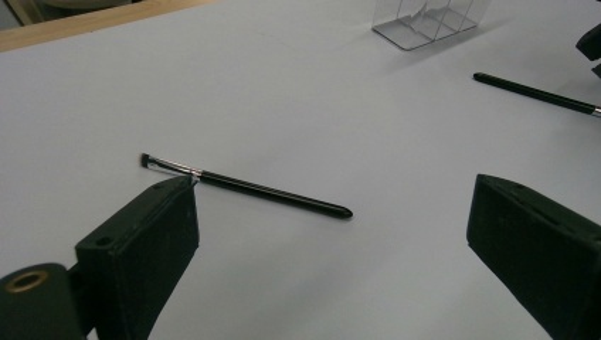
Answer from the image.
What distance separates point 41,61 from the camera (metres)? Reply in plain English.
From the lens, point 41,61 is about 0.287 m away.
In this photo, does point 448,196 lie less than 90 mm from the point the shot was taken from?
no
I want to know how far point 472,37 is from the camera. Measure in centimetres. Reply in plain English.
Point 472,37 is at a depth of 35.0 cm.
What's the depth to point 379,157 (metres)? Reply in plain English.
The camera is separated from point 379,157 by 0.230 m.
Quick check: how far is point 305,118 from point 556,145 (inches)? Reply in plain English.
The vector from point 305,118 to point 556,145 has a length of 8.0 in.
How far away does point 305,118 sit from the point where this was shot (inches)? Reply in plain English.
The camera is separated from point 305,118 by 10.0 in.
